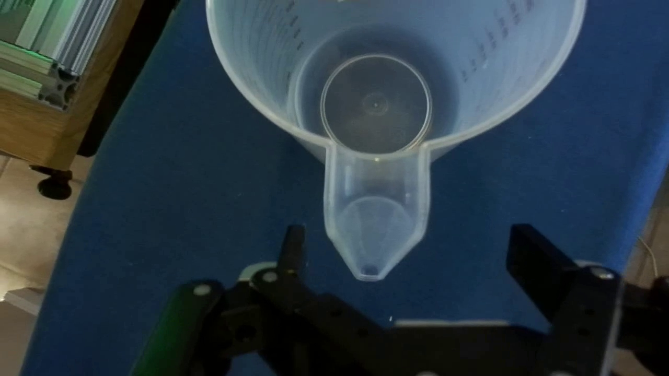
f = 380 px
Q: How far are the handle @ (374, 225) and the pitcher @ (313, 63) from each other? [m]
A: 0.144 m
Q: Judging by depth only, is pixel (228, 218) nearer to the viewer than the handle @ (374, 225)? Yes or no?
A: no
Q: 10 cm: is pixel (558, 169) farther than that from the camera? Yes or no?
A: yes
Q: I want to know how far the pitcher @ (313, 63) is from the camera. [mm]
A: 241 mm
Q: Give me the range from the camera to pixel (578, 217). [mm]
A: 239 mm
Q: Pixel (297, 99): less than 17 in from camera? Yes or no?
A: yes
